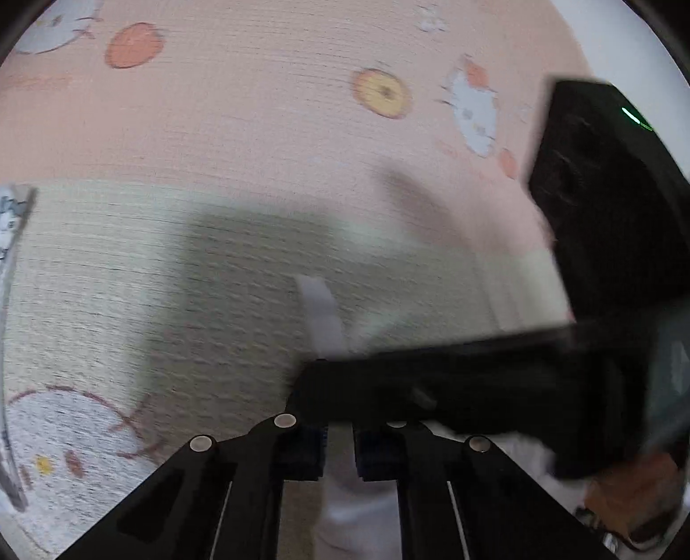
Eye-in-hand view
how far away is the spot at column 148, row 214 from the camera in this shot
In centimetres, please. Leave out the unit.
11.0
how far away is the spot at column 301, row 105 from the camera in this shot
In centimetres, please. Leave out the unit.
15.3
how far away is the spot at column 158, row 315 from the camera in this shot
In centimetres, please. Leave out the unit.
9.8
